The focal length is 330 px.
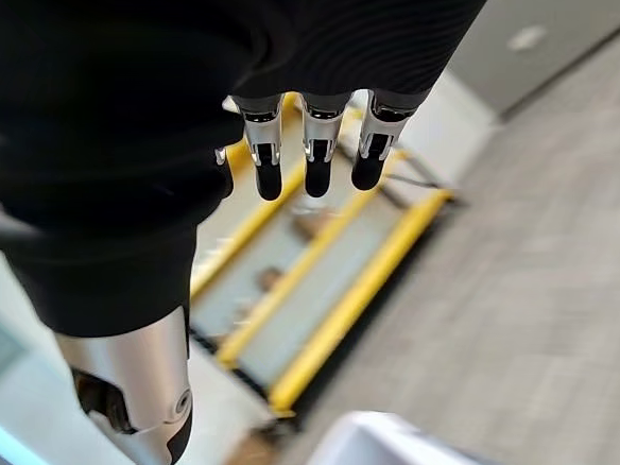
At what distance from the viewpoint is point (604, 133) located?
3.983ft

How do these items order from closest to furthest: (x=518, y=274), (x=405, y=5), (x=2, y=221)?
1. (x=2, y=221)
2. (x=405, y=5)
3. (x=518, y=274)

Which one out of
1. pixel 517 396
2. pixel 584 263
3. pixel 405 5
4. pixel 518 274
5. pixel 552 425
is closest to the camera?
pixel 405 5

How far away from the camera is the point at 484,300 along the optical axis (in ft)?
3.458

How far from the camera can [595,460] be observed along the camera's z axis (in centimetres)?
52.3

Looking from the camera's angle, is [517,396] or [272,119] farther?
[517,396]

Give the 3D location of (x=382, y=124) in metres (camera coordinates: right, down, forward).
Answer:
(0.030, -0.045, 0.144)

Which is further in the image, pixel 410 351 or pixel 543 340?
pixel 410 351

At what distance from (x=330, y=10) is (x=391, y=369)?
1260 mm

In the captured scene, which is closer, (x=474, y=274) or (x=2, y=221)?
(x=2, y=221)

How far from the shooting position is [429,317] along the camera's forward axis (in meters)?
1.237

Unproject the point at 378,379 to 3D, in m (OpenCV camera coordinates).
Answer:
(0.247, 0.532, 1.196)

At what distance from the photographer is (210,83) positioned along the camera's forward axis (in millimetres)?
52

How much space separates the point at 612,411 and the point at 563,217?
0.665 metres

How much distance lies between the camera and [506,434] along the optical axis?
2.229 feet

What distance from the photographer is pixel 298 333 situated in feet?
5.688

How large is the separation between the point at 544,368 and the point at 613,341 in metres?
0.139

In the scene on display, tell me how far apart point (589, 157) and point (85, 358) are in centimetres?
153.0

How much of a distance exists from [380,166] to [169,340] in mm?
135

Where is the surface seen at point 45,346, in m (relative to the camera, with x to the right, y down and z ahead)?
(-1.154, 0.498, 1.416)

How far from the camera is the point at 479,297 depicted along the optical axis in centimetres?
108.9

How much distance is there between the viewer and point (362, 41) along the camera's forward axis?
75 millimetres

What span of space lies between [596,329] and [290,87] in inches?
35.01
